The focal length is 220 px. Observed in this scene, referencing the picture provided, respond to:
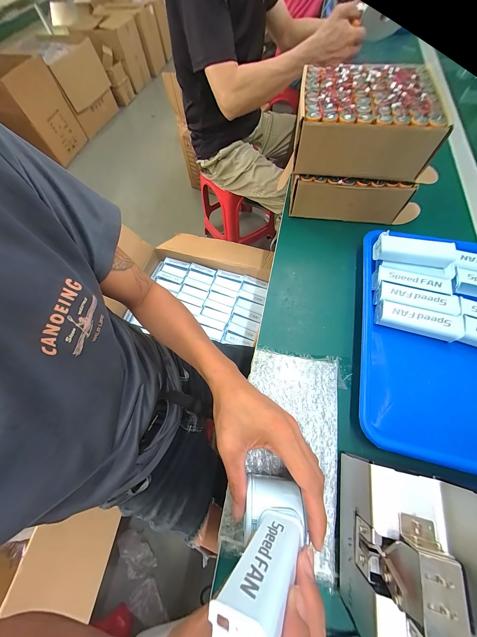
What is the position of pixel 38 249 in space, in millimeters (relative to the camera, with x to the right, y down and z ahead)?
(-183, -62, 198)

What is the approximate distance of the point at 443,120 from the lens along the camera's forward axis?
27.5 cm

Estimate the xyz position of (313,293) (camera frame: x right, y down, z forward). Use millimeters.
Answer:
(124, -42, 359)

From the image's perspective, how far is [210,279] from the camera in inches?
32.07

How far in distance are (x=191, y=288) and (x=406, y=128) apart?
664 mm

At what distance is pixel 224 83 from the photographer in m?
0.568

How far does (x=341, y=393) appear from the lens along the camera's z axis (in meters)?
0.291

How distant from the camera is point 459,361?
0.980ft

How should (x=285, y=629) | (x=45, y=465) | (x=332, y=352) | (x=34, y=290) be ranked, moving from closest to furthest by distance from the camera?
(x=285, y=629) → (x=34, y=290) → (x=45, y=465) → (x=332, y=352)

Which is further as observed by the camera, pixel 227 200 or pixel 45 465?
pixel 227 200

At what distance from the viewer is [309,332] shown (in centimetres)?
33.0

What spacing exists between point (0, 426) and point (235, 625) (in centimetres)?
21.7

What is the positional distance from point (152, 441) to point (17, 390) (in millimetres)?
259

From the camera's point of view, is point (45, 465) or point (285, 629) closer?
point (285, 629)

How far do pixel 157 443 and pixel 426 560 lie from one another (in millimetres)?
380

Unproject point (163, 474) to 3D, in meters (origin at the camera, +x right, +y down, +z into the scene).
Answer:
(-0.152, 0.314, 0.438)

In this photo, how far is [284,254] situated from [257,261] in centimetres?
41.0

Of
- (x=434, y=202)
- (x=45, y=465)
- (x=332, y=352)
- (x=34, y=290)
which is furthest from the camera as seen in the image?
(x=434, y=202)

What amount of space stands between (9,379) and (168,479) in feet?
1.230

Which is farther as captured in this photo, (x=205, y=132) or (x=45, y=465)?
(x=205, y=132)

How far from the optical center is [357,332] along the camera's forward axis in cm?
32.7

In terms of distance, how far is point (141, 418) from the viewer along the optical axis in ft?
1.169

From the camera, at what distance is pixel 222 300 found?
0.778m
